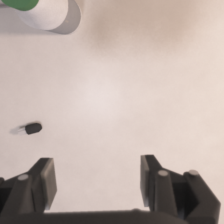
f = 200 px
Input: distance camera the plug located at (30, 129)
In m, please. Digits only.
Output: 0.345
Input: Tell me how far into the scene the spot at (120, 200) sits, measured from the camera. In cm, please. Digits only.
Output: 40.5
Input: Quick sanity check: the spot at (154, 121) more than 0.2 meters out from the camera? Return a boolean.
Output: True
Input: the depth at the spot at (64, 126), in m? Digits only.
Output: 0.357
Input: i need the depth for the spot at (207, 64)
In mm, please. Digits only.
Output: 319
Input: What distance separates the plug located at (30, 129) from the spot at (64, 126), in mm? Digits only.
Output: 58
